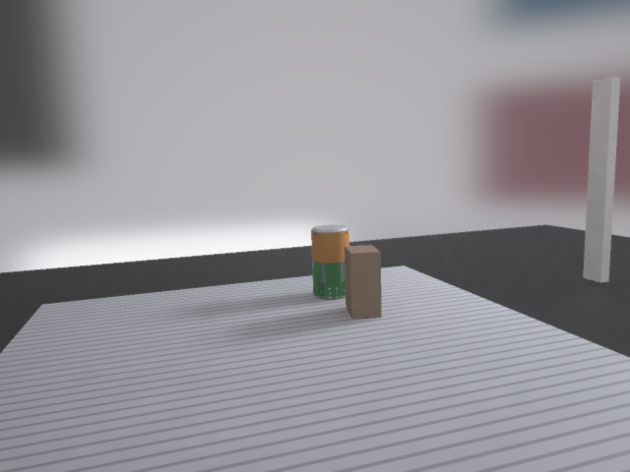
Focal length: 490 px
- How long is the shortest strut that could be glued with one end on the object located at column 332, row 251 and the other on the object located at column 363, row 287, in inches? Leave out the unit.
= 1.8
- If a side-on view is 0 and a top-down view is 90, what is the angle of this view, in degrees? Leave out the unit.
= 9
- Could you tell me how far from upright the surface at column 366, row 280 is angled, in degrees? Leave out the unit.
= 0
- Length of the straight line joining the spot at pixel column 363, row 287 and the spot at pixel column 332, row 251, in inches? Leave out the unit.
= 4.6
